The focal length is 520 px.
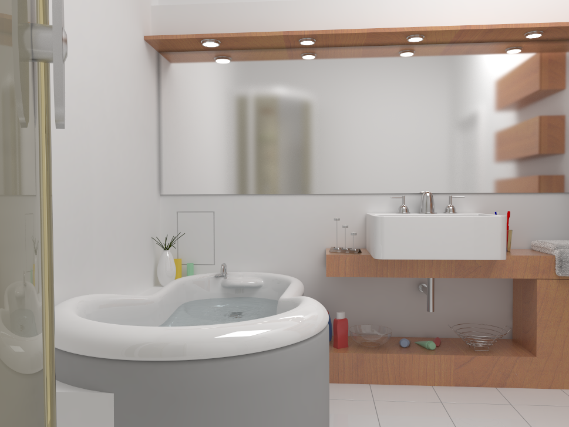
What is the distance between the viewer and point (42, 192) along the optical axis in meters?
0.39

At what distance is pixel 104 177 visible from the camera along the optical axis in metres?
2.43

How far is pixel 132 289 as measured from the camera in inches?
109

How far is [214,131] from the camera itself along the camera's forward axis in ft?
10.6

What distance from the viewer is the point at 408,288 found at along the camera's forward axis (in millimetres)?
3168

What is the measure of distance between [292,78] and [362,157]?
2.09 ft

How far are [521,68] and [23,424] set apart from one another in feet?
10.9

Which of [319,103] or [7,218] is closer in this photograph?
[7,218]

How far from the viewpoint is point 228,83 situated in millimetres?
3204

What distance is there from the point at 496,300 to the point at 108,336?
245 centimetres

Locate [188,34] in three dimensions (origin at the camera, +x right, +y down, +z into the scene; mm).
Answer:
(-543, -1016, 2949)

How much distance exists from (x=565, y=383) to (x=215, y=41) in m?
2.67

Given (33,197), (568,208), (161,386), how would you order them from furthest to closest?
(568,208), (161,386), (33,197)

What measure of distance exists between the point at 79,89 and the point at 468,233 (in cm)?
193

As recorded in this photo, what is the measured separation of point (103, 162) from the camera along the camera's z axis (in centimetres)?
241

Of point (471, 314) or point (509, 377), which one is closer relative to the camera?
point (509, 377)

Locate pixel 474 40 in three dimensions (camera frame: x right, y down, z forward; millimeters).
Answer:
(1102, -1004, 3032)

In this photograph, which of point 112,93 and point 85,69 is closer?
point 85,69

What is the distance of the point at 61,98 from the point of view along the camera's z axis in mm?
331

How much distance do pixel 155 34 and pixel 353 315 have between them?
2.07m

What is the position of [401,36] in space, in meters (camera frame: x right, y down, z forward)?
(0.66, -1.00, 2.95)

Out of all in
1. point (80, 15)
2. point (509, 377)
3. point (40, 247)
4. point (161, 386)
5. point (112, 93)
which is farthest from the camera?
point (509, 377)

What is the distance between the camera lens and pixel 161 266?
3.09 metres
